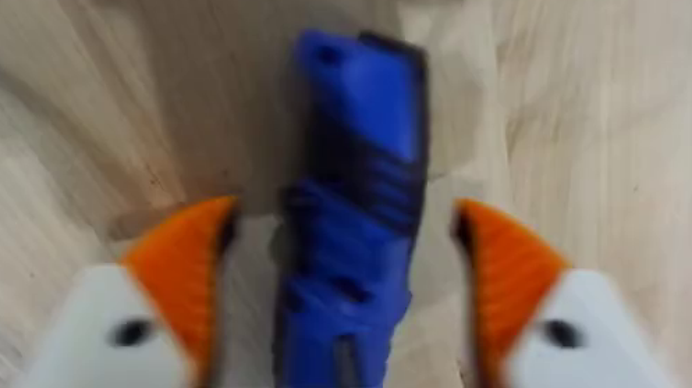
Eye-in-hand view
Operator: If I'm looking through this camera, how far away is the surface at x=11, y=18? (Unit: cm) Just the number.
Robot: 15.3
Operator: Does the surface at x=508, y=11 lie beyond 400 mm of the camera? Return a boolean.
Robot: False
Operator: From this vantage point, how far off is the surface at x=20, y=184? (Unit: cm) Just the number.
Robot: 17.6
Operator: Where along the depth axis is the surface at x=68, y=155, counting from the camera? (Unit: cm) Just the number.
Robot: 17.7
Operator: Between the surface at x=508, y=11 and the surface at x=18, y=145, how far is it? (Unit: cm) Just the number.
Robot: 18.7
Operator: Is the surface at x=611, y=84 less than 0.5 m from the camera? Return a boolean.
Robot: True
